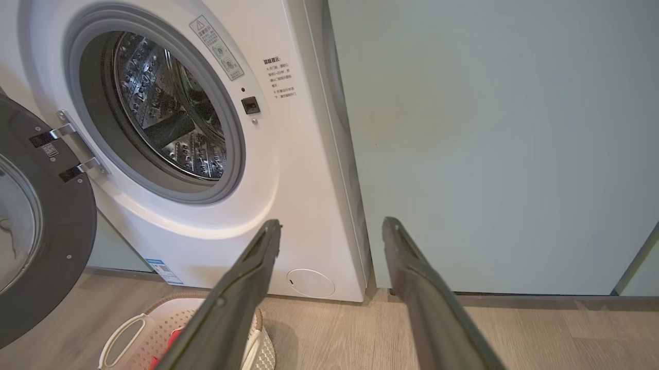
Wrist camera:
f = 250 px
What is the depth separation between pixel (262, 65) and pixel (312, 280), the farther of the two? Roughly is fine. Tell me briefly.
Estimated 250 millimeters.
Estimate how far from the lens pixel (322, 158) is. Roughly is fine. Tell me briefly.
About 358 millimeters from the camera.
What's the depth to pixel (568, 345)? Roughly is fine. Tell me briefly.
Close to 431 millimeters.
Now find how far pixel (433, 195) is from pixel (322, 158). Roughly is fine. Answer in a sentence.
My estimate is 169 millimeters.
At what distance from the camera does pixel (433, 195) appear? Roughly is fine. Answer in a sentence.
Pixel (433, 195) sits about 363 millimeters away.
